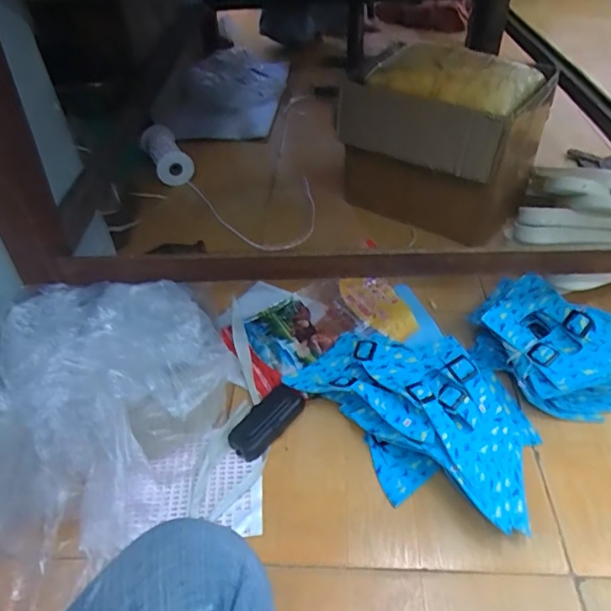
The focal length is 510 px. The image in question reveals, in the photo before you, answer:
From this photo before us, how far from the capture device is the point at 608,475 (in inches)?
24.63

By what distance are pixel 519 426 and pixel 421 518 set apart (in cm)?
18.7

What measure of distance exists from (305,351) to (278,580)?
319mm

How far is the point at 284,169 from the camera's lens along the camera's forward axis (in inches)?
51.13

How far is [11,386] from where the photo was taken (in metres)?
0.573

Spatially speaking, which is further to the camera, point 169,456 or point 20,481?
point 169,456

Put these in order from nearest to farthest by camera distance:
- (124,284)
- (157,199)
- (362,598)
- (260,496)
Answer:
(362,598) < (260,496) < (124,284) < (157,199)

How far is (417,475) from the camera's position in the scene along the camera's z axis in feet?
2.076

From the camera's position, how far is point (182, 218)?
1.022m

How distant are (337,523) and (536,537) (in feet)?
0.733

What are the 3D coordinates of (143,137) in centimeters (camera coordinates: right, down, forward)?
(-41.0, -42.5, 128.8)

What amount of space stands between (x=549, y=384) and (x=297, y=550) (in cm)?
37.7

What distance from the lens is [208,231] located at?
39.78 inches

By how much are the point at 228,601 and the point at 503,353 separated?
0.531 meters

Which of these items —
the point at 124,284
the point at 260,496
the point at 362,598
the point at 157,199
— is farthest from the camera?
the point at 157,199

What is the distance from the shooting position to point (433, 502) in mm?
613

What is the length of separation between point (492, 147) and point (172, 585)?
0.742 m

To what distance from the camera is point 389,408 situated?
2.094ft

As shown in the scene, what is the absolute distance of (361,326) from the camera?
2.523 ft

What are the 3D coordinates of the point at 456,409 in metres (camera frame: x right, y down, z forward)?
(0.189, 0.130, 0.635)

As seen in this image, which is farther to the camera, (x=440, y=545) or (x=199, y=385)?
(x=199, y=385)

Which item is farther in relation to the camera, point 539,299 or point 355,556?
point 539,299

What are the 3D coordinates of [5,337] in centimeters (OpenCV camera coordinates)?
(-37.3, 4.0, 63.2)
